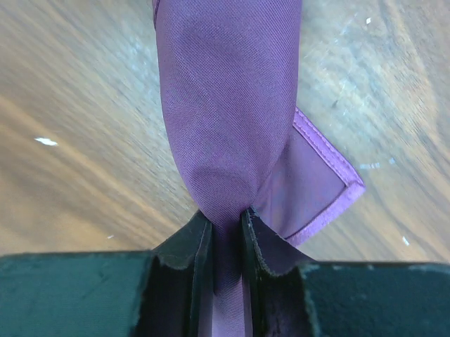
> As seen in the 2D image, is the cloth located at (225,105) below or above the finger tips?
above
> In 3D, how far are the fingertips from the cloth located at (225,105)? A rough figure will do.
6 cm
